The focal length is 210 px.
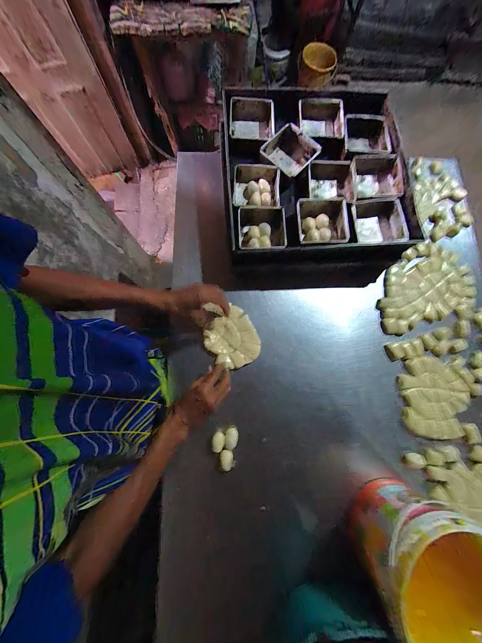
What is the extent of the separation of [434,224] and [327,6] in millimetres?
1757

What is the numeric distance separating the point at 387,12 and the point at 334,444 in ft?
9.228

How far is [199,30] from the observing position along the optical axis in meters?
0.918

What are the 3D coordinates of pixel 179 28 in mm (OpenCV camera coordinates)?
(-275, -1299, 915)

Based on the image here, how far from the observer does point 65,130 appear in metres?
1.227

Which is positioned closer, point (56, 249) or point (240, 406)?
point (240, 406)

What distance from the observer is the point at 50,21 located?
2.788ft

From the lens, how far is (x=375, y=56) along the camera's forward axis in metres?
1.658

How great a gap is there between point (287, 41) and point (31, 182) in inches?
84.29

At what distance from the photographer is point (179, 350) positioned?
1.692 ft

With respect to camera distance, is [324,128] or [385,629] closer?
[385,629]

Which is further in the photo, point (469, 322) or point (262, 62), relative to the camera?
point (262, 62)

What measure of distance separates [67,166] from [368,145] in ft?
3.146

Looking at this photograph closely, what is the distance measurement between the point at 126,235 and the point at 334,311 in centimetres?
112.0

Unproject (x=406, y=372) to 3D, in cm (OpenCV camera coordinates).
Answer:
(41.8, 12.8, 52.3)

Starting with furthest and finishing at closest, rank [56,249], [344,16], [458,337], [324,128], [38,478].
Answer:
1. [344,16]
2. [56,249]
3. [324,128]
4. [458,337]
5. [38,478]

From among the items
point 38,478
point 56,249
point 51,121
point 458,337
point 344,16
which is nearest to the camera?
point 38,478

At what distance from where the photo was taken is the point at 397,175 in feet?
1.734

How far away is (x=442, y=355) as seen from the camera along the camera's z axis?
1.732ft

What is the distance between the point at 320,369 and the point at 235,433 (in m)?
0.260

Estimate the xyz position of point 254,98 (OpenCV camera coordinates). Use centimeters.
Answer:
(3.5, -58.1, 53.7)

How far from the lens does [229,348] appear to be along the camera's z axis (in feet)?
1.700

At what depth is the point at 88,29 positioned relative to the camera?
37.10 inches
